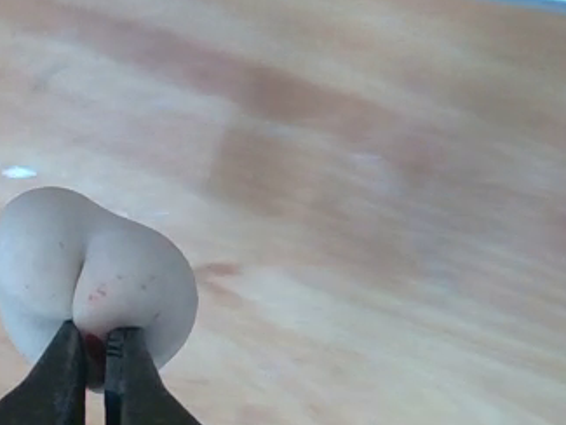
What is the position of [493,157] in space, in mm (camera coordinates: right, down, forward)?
(60, -16, 239)

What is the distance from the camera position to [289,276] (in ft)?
0.82

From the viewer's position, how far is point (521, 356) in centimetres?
25.1

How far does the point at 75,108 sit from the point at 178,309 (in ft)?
0.40

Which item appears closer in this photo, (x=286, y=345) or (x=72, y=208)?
(x=72, y=208)

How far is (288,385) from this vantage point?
0.26 meters

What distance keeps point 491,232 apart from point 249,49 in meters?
0.09

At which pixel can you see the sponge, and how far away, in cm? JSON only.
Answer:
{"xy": [93, 276], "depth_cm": 13.9}

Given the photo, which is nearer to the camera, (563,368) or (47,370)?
(47,370)

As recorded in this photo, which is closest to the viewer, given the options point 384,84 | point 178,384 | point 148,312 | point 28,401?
point 28,401

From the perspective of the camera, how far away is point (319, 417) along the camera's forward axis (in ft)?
0.85

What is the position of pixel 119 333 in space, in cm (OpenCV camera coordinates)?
(-3.0, 2.2, 13.2)

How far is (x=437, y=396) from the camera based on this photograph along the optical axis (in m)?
0.26

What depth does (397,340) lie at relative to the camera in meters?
0.25

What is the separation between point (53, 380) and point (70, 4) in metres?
0.17

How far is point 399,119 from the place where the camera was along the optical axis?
23.9cm

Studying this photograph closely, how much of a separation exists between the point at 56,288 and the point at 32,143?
0.12 metres

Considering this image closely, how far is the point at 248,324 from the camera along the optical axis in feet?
0.84
